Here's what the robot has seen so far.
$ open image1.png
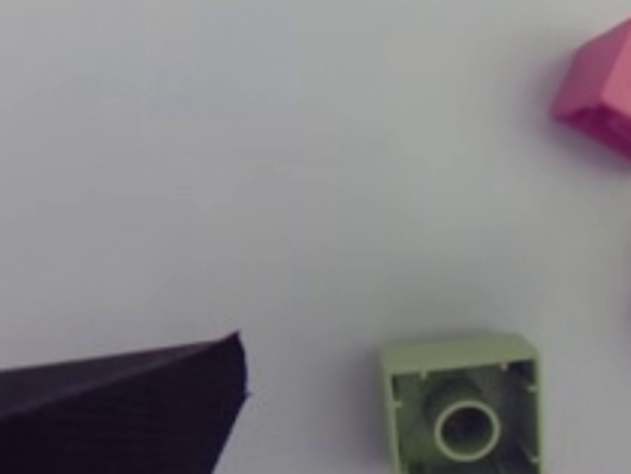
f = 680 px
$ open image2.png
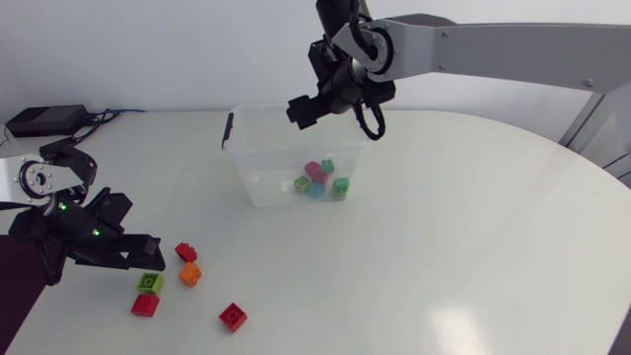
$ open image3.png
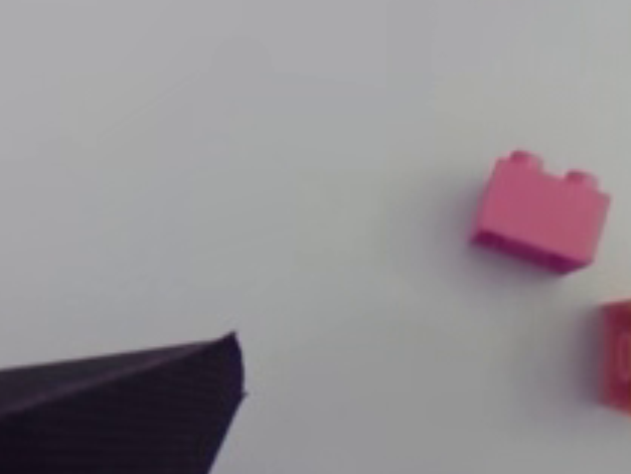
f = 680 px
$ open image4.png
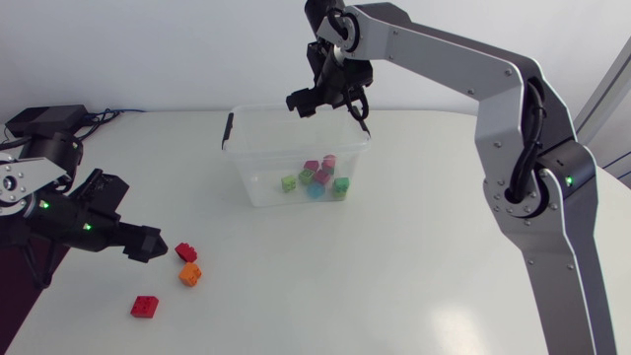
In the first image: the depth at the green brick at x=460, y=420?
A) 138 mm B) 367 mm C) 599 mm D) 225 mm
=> A) 138 mm
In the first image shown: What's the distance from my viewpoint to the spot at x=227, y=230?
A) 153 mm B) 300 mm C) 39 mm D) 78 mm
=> A) 153 mm
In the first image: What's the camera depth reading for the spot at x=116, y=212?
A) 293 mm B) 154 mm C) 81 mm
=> B) 154 mm
